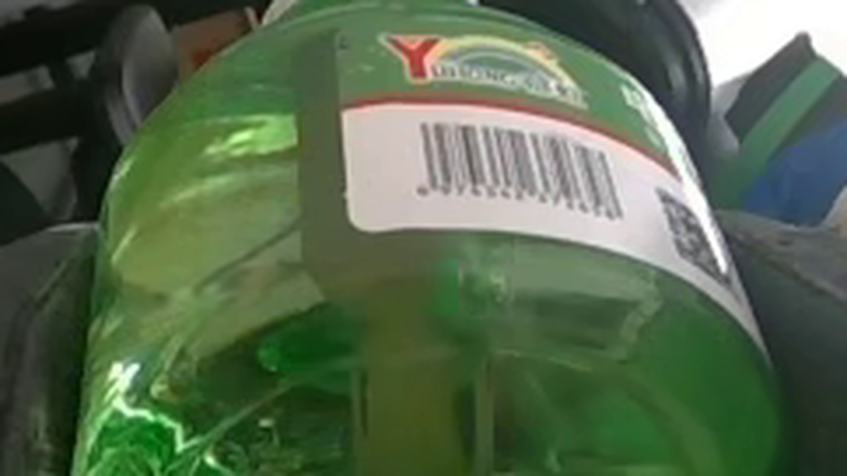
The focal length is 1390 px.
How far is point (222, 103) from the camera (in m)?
0.09
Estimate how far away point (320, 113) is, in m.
0.08
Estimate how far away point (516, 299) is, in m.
0.07
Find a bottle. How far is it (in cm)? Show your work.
Pixel: (435, 418)
Endpoints: (97, 298), (768, 375)
Span in pixels = √((768 − 97)² + (375 − 298)²) = 675 px
True span ≈ 3.9 cm
Distance from the camera = focal length × true span ÷ span in pixels = 1390 × 3.9 ÷ 675 = 8.0 cm
